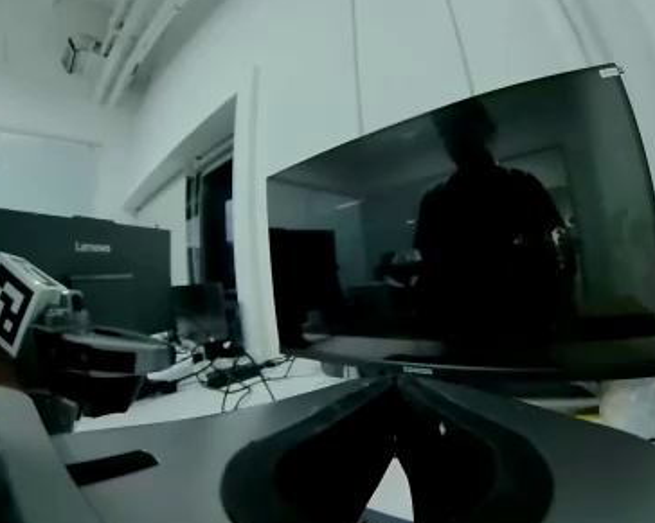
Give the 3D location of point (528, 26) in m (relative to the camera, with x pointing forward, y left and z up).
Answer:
(0.384, -0.427, 0.551)

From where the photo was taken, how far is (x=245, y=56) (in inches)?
42.57

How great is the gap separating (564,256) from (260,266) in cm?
88.8

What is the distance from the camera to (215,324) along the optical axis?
0.98 metres

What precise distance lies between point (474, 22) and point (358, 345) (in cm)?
78.8

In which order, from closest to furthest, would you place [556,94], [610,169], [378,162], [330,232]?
[610,169] → [556,94] → [378,162] → [330,232]

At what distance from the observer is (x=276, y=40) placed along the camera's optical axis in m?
0.94

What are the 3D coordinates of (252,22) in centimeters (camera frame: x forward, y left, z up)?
(107.7, 42.6, 113.6)

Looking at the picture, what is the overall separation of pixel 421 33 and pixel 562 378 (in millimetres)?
824

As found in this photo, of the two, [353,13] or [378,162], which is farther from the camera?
[353,13]

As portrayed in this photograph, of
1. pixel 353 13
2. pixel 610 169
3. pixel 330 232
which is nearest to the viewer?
pixel 610 169

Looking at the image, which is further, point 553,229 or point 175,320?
point 175,320

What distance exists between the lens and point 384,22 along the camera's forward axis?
2.067ft

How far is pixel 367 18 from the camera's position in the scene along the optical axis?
66.6 cm

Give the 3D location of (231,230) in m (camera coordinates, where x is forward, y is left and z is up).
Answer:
(1.493, 0.526, 0.161)

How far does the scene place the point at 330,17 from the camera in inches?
30.03

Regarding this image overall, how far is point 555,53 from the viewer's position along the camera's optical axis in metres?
0.36

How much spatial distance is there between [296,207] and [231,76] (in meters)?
1.07

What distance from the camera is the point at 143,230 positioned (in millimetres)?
794

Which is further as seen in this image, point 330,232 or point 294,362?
point 294,362

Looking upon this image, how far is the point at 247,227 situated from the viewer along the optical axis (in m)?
0.97

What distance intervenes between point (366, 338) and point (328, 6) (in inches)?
43.36

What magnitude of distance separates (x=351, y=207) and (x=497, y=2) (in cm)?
66.3
